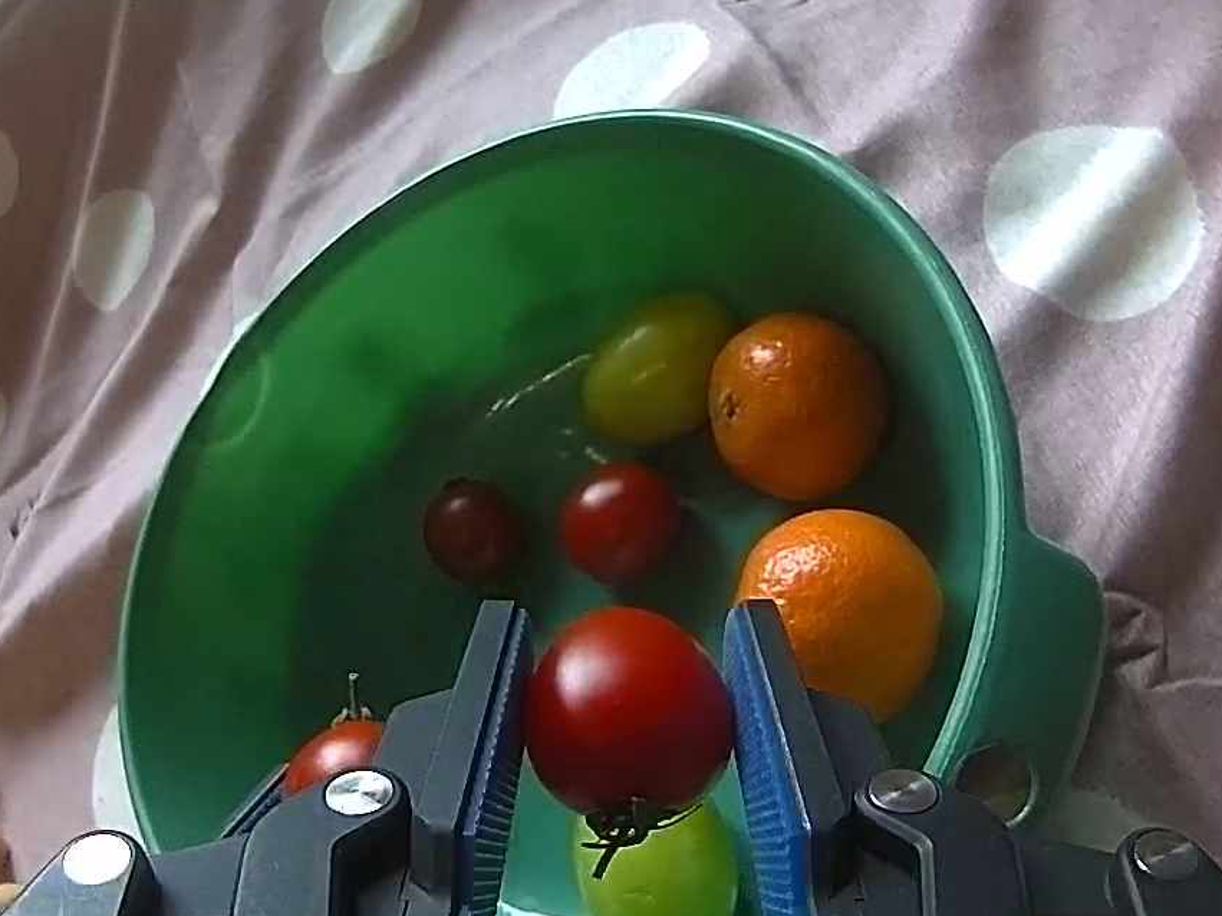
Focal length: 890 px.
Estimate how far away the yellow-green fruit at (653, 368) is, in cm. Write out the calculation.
Physical span ≈ 3.9 cm
Edges: (629, 444), (677, 295)
Span in pixels = √((677 - 629)² + (444 - 295)²) = 157 px
Distance = focal length × physical span / span in pixels = 890 × 3.9 / 157 = 22.1 cm
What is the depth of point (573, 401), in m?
0.250
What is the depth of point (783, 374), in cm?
18.8
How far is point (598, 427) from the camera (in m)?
0.229
